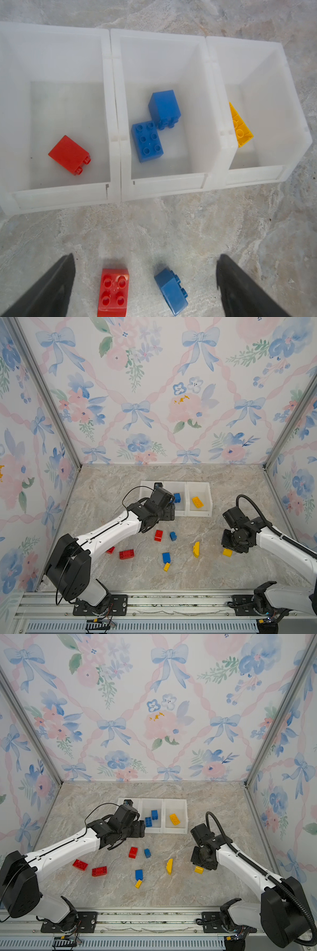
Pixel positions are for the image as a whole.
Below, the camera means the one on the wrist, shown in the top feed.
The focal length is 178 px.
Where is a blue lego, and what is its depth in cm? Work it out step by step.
Pixel: (171, 292)
Opposite edges: (163, 295), (181, 286)
Span in the image = sqrt((181 - 163)^2 + (295 - 286)^2) = 20 px
Physical span: about 2.2 cm
Distance = focal length * physical span / span in the image = 178 * 2.2 / 20 = 19.6 cm
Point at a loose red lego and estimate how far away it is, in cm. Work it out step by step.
Pixel: (113, 290)
Opposite edges: (99, 291), (128, 294)
Span in the image = sqrt((128 - 99)^2 + (294 - 291)^2) = 29 px
Physical span: about 3.2 cm
Distance = focal length * physical span / span in the image = 178 * 3.2 / 29 = 19.6 cm
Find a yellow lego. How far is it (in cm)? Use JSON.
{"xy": [240, 129], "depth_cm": 28.3}
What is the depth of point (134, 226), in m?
0.237
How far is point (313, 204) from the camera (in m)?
0.298
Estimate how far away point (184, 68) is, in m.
0.263
